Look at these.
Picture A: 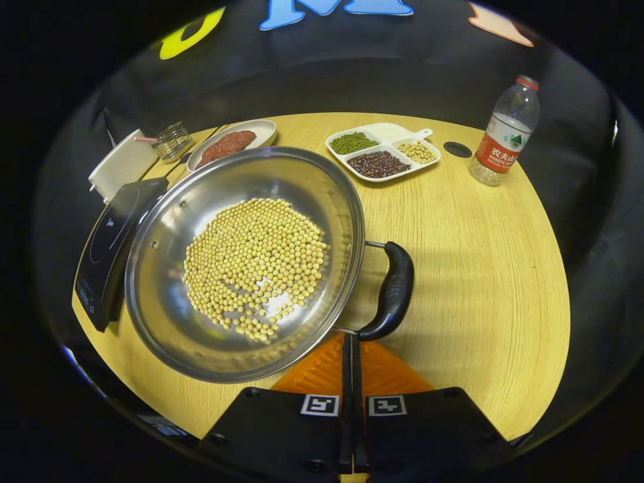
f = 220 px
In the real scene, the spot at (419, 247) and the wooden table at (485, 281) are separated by 0.087 m, point to point.
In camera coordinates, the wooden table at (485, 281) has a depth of 0.178 m.
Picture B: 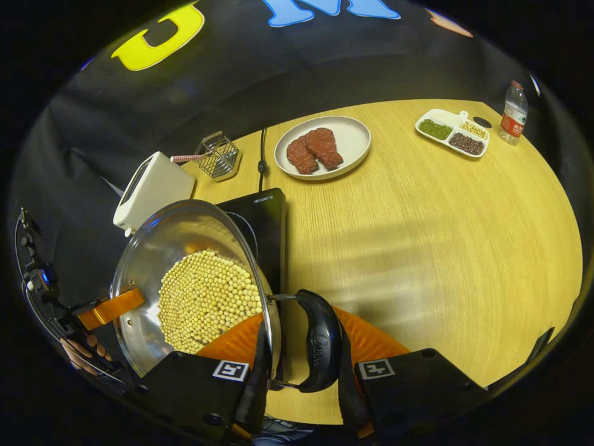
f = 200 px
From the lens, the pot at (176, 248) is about 0.231 m away.
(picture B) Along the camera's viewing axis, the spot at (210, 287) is 0.202 m out.
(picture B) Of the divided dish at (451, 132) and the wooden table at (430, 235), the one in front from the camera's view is the wooden table.
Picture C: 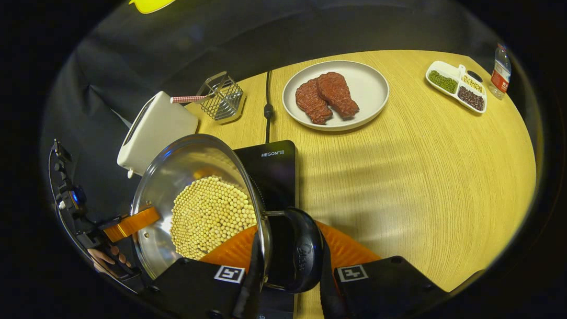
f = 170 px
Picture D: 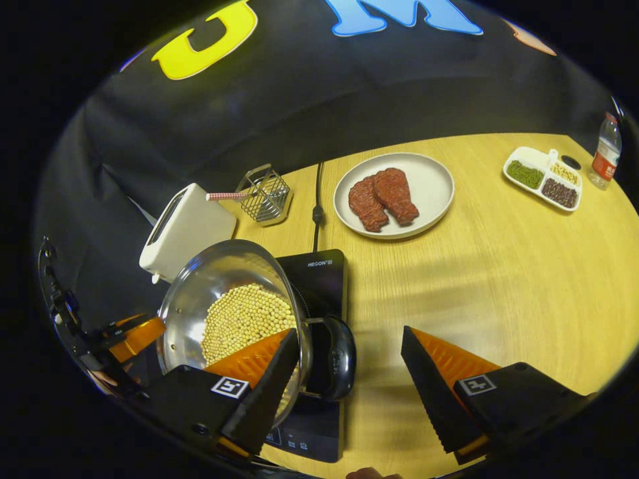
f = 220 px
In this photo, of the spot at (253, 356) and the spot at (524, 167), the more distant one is the spot at (524, 167).
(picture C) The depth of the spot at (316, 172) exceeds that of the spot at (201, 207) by 0.041 m.
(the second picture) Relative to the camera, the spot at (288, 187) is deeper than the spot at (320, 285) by 0.117 m.
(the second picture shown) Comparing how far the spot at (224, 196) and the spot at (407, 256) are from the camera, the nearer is the spot at (407, 256).
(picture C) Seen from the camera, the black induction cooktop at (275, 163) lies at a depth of 0.223 m.
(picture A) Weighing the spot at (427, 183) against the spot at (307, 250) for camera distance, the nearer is the spot at (307, 250).
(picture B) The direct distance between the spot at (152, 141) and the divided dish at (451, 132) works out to 0.822 m.
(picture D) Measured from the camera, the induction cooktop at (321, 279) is 0.252 m away.
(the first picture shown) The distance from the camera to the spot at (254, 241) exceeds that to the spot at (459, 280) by 0.056 m.
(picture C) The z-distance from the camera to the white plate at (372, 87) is 0.271 m.
